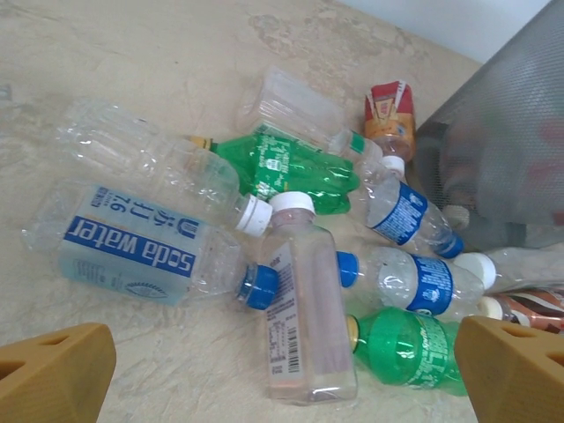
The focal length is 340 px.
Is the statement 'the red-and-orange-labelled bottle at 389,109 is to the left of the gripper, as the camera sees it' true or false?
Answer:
false
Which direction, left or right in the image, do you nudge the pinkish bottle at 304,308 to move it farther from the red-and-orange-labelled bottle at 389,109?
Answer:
left
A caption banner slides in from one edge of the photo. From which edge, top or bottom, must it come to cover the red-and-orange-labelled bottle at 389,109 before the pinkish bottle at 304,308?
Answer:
top
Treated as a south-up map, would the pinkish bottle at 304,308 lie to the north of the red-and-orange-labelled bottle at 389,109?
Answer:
yes
